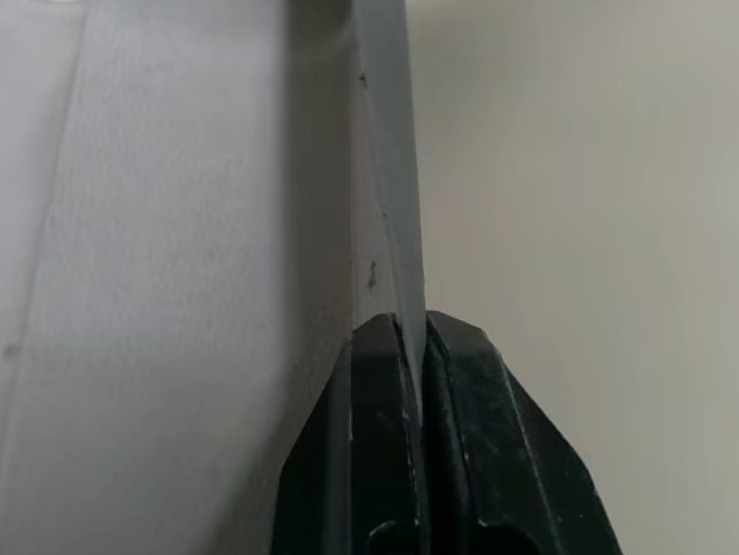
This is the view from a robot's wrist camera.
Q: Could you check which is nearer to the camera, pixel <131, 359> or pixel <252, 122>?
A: pixel <131, 359>
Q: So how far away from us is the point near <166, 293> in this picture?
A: 10.7 centimetres
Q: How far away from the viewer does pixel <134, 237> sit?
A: 11.2 centimetres
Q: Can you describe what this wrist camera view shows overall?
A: Two dark gripper fingers reach up from the bottom of the view and meet around the edge of a thin, pale sheet-like piece. A greyish-white surface with a shadow lies to the left, and a plain, pale beige surface fills the right.
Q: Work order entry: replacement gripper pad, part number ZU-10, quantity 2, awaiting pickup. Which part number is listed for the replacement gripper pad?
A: The part number listed is ZU-10.
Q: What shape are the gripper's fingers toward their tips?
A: They are angular and taper toward their tips.
